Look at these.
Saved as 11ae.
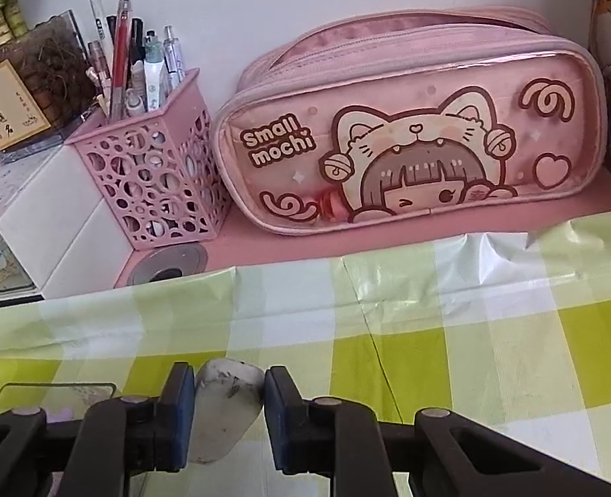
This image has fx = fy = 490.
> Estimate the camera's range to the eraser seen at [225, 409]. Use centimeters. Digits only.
13.8
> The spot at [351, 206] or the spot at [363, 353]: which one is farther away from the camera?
spot at [351, 206]
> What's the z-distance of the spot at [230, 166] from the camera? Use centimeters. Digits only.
26.8
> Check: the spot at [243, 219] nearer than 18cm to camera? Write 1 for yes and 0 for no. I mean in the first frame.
0
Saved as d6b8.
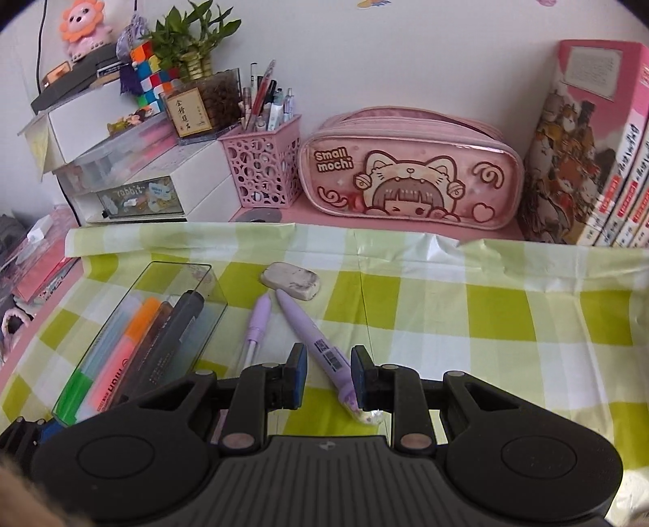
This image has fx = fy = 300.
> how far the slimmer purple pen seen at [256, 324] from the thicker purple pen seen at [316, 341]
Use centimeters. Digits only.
4.9
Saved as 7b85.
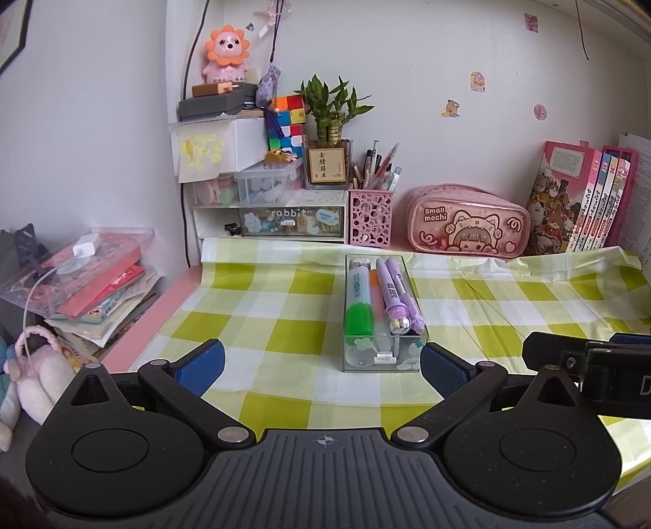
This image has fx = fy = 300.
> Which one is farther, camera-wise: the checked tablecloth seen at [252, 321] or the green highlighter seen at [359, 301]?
checked tablecloth
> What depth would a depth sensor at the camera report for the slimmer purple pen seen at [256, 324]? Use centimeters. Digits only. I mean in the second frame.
21.3
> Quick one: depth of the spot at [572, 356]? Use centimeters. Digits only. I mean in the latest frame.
9.4
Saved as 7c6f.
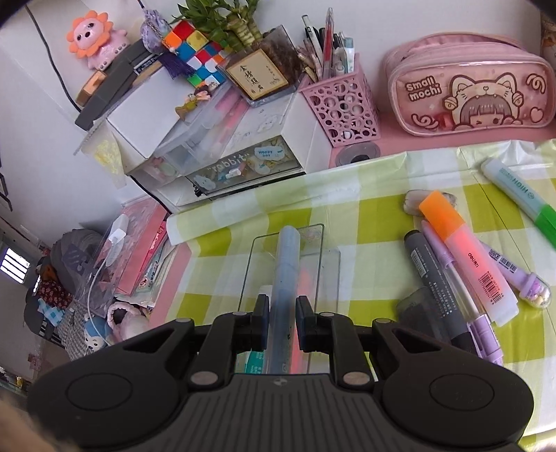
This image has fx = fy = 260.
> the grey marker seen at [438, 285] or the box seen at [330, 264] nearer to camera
grey marker
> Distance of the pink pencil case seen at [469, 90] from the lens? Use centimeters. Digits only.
17.2
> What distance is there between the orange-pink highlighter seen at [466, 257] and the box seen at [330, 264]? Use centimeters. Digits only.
12.1
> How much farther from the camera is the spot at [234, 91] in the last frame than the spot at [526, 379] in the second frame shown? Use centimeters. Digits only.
11.7
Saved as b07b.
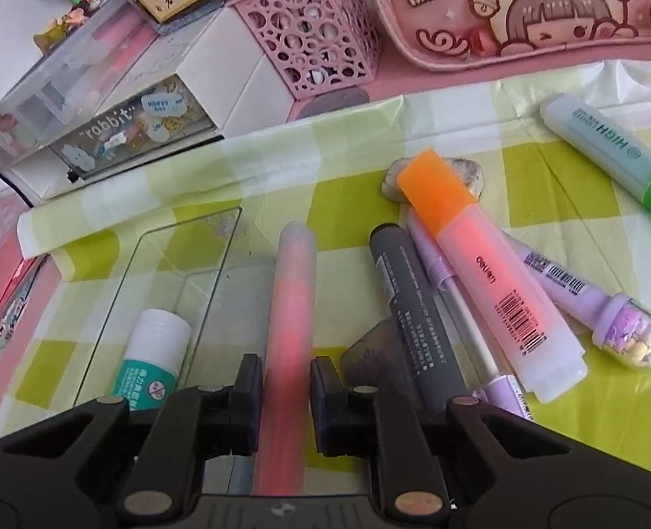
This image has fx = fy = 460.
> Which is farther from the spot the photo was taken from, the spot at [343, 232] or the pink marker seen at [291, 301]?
spot at [343, 232]
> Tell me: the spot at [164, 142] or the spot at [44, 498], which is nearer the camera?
spot at [44, 498]
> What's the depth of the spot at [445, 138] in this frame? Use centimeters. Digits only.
24.4
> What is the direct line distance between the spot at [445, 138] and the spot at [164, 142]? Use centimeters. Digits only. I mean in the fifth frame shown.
17.4
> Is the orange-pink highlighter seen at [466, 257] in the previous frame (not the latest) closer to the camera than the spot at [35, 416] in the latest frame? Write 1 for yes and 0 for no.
1
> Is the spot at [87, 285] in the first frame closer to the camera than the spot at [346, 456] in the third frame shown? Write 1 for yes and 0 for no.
0
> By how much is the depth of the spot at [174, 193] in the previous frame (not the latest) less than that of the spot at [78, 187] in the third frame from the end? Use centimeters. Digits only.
18.7
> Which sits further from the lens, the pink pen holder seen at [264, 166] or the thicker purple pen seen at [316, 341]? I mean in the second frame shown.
pink pen holder
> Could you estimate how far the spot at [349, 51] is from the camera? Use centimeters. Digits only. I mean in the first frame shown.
23.3
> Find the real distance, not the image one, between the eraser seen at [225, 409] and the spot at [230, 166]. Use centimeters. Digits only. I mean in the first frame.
16.0
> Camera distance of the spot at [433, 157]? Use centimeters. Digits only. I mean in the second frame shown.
23.7
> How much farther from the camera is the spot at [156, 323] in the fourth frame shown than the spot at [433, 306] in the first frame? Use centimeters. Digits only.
9.2
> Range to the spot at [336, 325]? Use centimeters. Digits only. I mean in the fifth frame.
20.5
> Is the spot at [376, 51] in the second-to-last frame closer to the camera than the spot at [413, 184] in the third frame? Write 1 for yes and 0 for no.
1
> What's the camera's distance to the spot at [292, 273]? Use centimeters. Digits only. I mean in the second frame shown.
24.9
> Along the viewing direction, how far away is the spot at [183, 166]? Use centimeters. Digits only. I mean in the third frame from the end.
33.9
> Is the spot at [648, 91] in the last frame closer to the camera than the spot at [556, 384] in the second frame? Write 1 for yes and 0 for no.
0
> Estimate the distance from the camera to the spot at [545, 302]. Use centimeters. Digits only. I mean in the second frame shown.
20.0
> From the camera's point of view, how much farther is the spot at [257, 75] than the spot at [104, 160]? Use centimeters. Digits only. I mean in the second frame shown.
5.8
